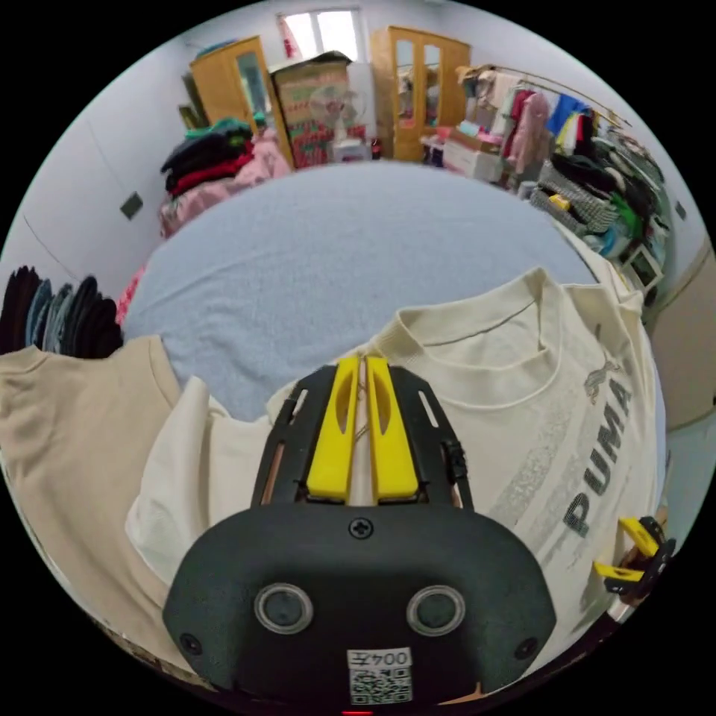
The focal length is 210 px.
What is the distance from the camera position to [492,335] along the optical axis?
0.202 m

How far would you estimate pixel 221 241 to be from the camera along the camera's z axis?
1.012ft

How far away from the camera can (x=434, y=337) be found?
20.2 centimetres

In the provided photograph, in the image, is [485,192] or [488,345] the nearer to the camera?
[488,345]

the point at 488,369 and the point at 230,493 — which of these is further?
the point at 488,369

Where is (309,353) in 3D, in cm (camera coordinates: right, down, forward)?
(-5.3, -1.1, 21.4)

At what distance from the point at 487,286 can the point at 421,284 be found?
8.8cm

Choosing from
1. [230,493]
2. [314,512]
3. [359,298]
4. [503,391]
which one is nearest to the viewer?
[314,512]

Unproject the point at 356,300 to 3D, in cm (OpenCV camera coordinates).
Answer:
(-0.4, -7.2, 23.3)

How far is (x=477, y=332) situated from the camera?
0.668 feet

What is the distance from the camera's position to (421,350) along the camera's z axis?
19.2 cm

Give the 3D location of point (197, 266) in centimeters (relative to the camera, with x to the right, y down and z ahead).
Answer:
(-29.6, -17.9, 29.1)

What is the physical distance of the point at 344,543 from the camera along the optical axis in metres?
0.043

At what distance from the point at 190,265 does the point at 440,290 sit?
1.418 feet

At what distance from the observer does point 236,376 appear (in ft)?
0.694

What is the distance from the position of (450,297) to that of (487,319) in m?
0.050

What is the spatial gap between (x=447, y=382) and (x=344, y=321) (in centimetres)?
12.3

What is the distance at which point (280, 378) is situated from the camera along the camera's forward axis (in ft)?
0.679

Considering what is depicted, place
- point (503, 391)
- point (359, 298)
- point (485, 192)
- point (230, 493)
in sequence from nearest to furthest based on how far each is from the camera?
1. point (230, 493)
2. point (503, 391)
3. point (359, 298)
4. point (485, 192)

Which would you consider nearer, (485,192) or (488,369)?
(488,369)

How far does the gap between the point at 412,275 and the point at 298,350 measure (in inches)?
6.35

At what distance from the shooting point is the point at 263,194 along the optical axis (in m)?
0.360

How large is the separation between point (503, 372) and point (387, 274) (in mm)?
172
